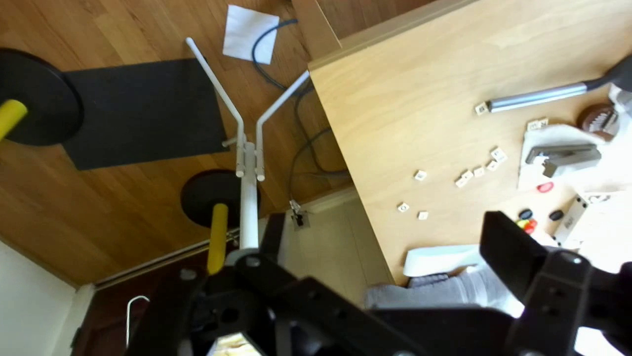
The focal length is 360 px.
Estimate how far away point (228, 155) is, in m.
1.530
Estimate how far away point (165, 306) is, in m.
0.094
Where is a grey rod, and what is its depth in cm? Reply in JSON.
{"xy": [507, 103], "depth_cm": 61.5}
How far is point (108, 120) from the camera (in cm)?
137.4
